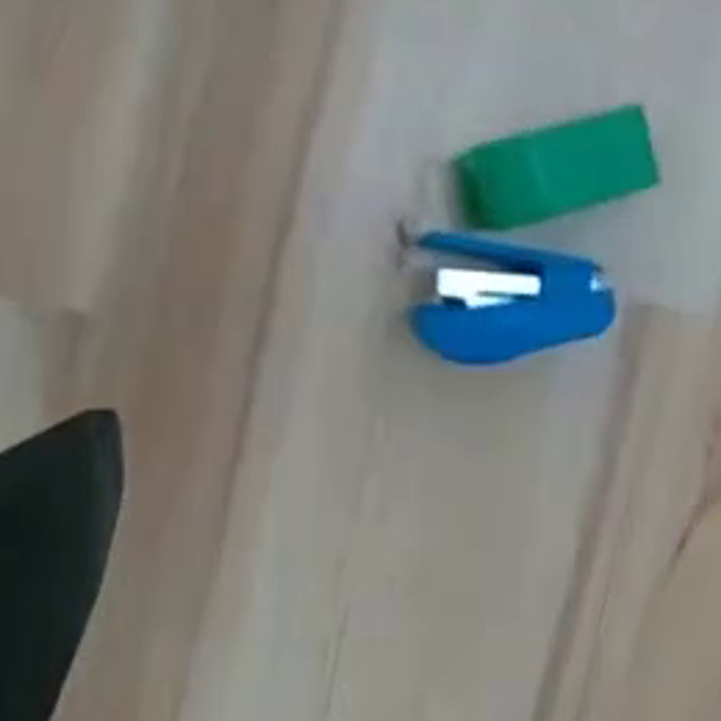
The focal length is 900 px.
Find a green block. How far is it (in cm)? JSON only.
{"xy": [564, 167], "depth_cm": 17.4}
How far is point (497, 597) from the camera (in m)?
0.20
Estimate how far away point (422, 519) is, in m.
0.19
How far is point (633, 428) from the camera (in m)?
0.20
